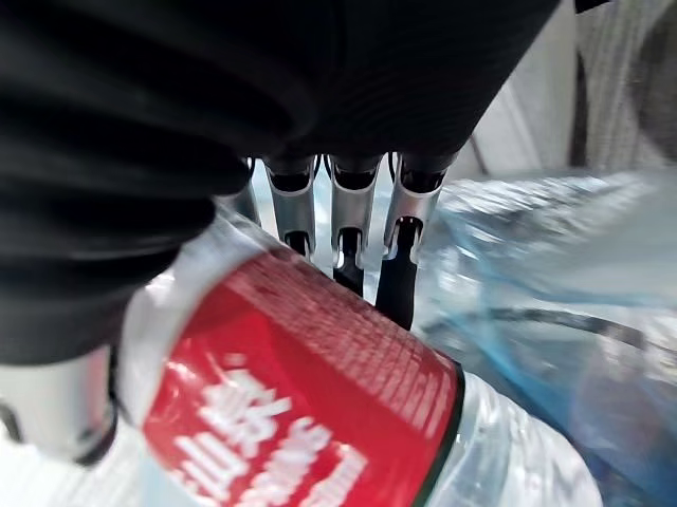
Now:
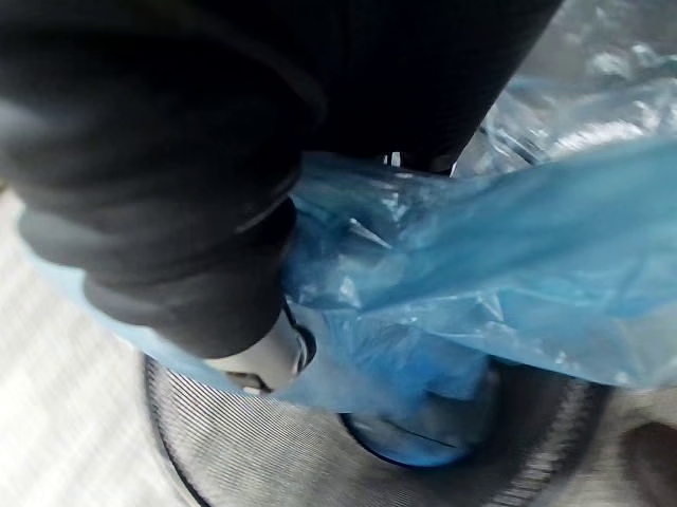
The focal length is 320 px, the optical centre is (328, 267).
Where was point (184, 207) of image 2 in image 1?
on the gripper
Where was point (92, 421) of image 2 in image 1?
out of view
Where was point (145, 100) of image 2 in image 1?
on the gripper
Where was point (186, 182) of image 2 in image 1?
on the gripper
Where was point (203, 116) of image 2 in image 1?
on the gripper
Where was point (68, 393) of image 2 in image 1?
out of view
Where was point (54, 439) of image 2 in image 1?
out of view
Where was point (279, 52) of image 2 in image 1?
on the gripper
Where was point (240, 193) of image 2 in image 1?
on the gripper
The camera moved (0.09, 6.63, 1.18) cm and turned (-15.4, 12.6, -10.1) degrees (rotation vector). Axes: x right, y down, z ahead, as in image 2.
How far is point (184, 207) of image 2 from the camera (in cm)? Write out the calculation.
Same point in image 1: it moves with the camera, so can't triangulate
Depth ≈ 5.3 cm
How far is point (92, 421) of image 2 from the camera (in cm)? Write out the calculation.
Same point in image 1: out of view, so can't triangulate
Depth ≈ 51.3 cm
